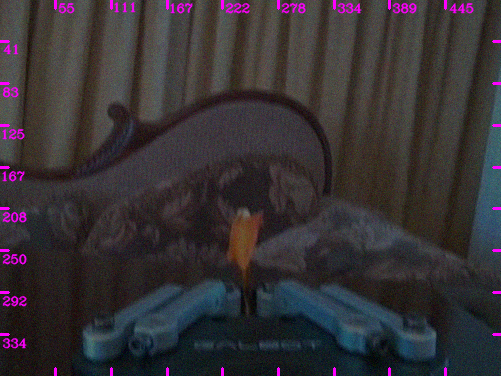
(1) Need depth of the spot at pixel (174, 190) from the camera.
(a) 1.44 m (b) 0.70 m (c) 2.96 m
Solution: (a)
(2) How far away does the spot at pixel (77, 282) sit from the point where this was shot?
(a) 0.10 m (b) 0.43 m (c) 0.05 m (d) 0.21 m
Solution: (b)
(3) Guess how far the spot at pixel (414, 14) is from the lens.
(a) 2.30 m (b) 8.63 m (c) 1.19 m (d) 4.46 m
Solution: (a)
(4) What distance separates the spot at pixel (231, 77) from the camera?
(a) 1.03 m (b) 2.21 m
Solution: (b)
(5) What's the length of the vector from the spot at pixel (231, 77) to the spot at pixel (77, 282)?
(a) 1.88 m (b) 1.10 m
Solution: (a)
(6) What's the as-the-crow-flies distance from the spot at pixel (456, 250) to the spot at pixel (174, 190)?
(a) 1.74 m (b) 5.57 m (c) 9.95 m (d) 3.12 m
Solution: (a)
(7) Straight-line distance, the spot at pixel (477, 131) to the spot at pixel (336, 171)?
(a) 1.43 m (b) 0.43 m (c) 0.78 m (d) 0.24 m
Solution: (c)
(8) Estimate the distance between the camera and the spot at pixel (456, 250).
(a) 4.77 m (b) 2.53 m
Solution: (b)
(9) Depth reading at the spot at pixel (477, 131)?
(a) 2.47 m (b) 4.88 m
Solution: (a)
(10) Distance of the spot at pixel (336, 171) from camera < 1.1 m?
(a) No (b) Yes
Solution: (a)
